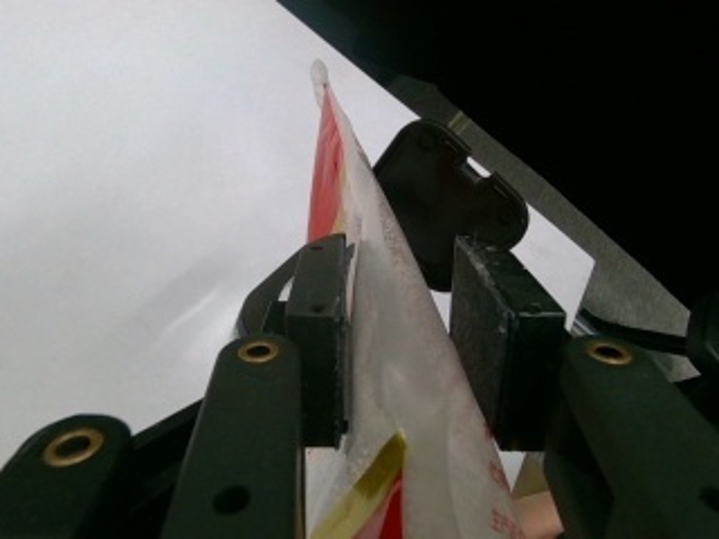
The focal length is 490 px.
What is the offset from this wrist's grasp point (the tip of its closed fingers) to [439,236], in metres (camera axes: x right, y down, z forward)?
(0.029, -0.017, 0.120)

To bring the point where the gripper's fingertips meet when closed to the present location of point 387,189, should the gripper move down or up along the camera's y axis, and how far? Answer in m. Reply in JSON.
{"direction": "up", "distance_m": 0.040}

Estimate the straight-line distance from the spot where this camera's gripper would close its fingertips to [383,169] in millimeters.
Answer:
129

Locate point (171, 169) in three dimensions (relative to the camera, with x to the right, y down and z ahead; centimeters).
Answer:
(-12.8, -6.8, 33.1)

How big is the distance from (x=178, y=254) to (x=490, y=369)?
261 mm

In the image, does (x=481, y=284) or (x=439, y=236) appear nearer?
(x=481, y=284)

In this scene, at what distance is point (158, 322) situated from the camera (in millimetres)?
283

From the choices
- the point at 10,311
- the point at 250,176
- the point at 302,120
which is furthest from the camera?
the point at 302,120

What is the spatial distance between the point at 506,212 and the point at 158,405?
0.21m

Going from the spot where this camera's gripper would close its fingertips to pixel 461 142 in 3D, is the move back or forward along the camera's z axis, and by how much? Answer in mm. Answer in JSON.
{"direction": "forward", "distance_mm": 97}

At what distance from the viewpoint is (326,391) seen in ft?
0.27

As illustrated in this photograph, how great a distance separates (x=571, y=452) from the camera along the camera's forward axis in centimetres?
7.4

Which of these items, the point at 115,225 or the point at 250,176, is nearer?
the point at 115,225

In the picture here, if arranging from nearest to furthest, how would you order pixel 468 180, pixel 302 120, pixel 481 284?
pixel 481 284
pixel 468 180
pixel 302 120

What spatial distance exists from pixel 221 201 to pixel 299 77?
148 mm

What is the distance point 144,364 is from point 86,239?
0.09 metres

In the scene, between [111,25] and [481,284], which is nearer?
[481,284]

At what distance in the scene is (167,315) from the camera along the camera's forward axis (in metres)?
0.29

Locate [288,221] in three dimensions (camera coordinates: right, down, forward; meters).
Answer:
(-0.051, -0.035, 0.349)

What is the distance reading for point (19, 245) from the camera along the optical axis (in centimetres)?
27.2

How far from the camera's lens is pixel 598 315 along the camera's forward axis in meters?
1.37

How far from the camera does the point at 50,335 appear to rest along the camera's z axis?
0.26m

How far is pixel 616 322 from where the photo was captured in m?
1.38

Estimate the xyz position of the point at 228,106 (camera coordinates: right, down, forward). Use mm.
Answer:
(-101, -125, 373)

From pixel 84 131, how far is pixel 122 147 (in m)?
0.03

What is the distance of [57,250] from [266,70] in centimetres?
22.2

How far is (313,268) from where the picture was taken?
0.307ft
